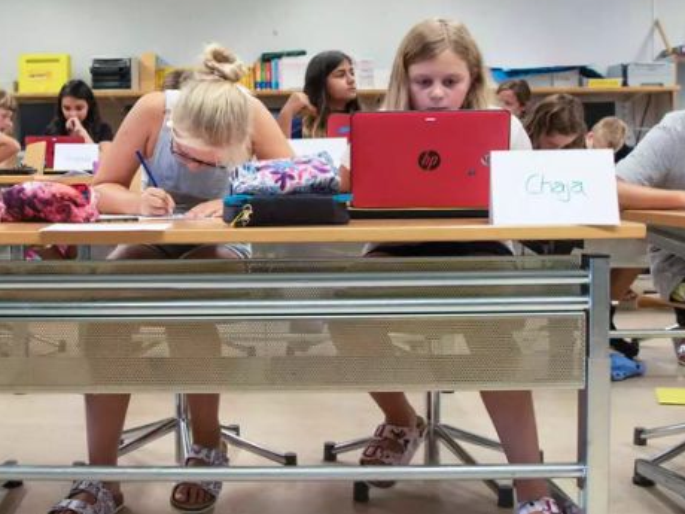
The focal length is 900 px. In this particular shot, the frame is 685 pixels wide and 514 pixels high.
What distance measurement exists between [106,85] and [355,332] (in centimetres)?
490

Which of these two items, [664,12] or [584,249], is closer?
[584,249]

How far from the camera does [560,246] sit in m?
2.05

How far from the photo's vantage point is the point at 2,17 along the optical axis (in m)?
6.29

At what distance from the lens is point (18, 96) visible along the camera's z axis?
235 inches

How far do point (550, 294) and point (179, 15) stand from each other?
5347mm

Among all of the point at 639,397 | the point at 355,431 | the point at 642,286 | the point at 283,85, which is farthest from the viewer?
the point at 283,85

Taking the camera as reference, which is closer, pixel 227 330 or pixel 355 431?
pixel 227 330

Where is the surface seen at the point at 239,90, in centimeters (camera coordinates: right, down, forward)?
(-21, -33, 180)

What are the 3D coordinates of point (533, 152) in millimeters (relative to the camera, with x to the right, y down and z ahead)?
(310, -172, 1545)

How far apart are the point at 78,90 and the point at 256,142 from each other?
112 inches

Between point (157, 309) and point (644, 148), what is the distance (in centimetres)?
124

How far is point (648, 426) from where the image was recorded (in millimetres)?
2672

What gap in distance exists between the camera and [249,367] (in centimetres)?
153

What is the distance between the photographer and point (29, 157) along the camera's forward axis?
3.67 metres

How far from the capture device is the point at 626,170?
2.16m

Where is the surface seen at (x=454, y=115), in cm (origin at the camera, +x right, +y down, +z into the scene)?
(18, -24, 154)

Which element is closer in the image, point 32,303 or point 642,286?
point 32,303

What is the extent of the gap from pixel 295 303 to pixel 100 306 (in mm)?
329

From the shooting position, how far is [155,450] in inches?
92.3

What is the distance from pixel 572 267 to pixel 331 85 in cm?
154

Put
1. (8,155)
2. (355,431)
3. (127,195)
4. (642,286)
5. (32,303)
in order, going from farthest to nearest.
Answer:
(642,286) → (8,155) → (355,431) → (127,195) → (32,303)

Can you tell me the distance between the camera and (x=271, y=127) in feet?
6.42
